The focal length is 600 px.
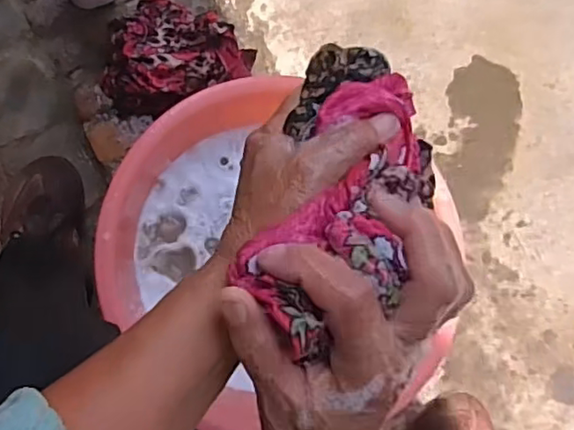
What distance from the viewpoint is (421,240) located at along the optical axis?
0.269 metres

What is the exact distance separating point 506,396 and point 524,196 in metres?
0.270

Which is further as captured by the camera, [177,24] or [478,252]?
[478,252]

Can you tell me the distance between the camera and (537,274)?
36.30 inches

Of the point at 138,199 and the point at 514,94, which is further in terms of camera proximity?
the point at 514,94

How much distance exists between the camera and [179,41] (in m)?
0.698

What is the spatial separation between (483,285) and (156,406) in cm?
70.9

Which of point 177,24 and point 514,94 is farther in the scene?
point 514,94

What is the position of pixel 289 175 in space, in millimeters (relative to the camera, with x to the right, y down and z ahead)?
(-1, -20, 295)

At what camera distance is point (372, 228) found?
0.266 meters

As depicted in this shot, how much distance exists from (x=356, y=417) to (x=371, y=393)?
0.049ft

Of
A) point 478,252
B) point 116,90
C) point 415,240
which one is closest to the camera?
point 415,240

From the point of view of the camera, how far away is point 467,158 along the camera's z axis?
0.915m

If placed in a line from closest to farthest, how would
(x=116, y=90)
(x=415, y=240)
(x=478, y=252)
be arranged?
(x=415, y=240)
(x=116, y=90)
(x=478, y=252)

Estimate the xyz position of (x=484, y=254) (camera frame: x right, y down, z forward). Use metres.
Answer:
(0.259, 0.048, 0.910)

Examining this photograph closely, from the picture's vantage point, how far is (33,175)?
673mm

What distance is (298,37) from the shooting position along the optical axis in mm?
868

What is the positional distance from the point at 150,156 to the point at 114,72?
145 mm

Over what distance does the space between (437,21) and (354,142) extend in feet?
2.257

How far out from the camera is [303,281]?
9.99 inches

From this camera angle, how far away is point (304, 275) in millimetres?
254

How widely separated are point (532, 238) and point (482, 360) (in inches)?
7.13

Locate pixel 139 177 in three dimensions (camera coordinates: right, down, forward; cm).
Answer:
(-16.1, -4.2, 62.6)
